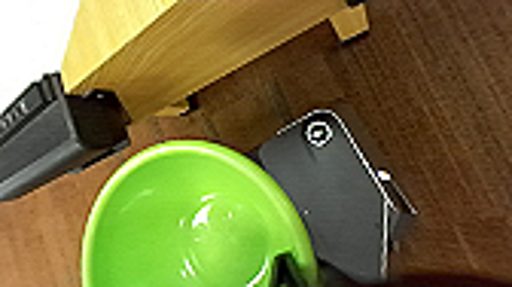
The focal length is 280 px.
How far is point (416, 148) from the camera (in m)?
0.797
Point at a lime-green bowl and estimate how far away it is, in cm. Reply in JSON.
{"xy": [190, 221], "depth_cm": 17.6}
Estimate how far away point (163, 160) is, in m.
0.158
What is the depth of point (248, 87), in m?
1.042
